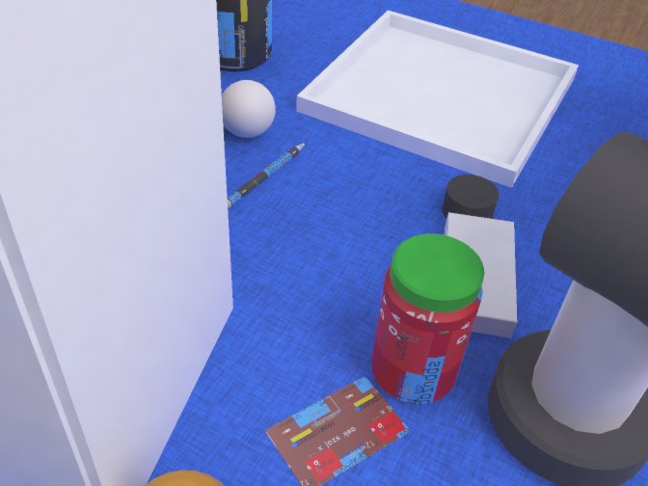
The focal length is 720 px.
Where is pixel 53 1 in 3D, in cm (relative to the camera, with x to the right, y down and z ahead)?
(-9.4, -8.4, 24.7)

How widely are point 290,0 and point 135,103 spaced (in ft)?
2.221

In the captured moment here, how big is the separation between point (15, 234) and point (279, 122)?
1.693 feet

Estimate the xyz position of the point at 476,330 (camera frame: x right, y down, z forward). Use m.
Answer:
(0.119, 0.068, 0.566)

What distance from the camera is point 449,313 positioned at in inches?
17.70

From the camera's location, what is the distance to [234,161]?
70.5 centimetres

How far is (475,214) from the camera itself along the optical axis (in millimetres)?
640

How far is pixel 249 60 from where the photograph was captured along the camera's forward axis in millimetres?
808

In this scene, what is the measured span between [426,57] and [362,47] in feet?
0.254

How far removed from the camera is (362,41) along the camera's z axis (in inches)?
33.21

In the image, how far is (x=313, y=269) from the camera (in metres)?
0.607

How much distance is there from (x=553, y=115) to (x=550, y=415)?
0.408 metres

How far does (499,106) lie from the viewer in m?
0.790

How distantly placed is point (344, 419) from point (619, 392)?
17.9cm

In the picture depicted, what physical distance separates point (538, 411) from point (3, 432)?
0.327m

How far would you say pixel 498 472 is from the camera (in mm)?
485

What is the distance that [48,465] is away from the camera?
38.3cm

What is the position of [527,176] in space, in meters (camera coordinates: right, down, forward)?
(0.198, -0.064, 0.711)
